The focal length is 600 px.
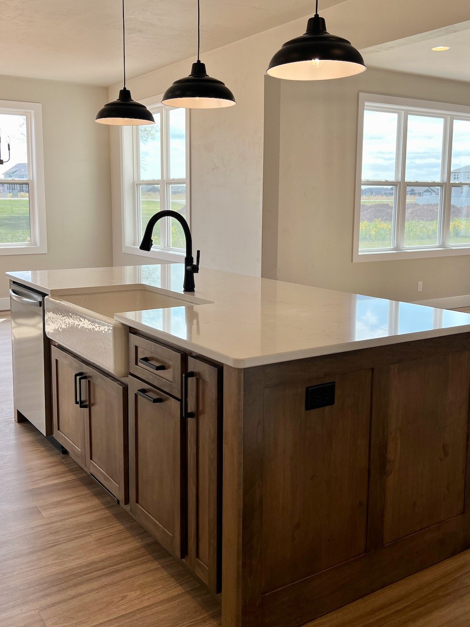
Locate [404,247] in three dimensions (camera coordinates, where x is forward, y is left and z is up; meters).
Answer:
(7.08, -2.01, 0.78)

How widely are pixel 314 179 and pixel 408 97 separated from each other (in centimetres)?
197

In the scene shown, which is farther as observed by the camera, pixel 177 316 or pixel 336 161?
pixel 336 161

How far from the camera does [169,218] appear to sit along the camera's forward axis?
23.0 ft

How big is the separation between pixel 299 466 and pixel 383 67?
17.9 ft

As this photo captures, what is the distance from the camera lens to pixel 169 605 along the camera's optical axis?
2046 millimetres

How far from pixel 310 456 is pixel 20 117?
673 cm

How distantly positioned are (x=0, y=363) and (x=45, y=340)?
2.13 meters

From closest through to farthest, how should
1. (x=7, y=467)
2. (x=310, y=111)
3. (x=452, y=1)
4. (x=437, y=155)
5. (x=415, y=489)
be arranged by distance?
(x=415, y=489)
(x=7, y=467)
(x=452, y=1)
(x=310, y=111)
(x=437, y=155)

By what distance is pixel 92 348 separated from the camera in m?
2.52

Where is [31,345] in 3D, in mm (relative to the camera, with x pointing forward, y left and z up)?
(3294, 1118, -176)

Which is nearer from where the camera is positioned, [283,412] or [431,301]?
[283,412]

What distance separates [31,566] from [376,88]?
18.4ft

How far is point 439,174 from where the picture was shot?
7.29 m

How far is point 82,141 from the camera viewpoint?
7693 millimetres

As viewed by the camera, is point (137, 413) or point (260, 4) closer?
point (137, 413)

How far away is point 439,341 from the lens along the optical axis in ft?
6.97

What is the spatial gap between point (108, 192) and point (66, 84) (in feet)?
4.82

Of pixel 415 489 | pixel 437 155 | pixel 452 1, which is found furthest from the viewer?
pixel 437 155

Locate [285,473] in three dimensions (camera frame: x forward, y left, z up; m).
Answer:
(1.85, -0.15, -0.48)

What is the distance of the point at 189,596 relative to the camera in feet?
6.89

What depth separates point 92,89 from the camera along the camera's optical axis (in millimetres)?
7688

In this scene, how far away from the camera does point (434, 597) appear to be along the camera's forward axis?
2.11m
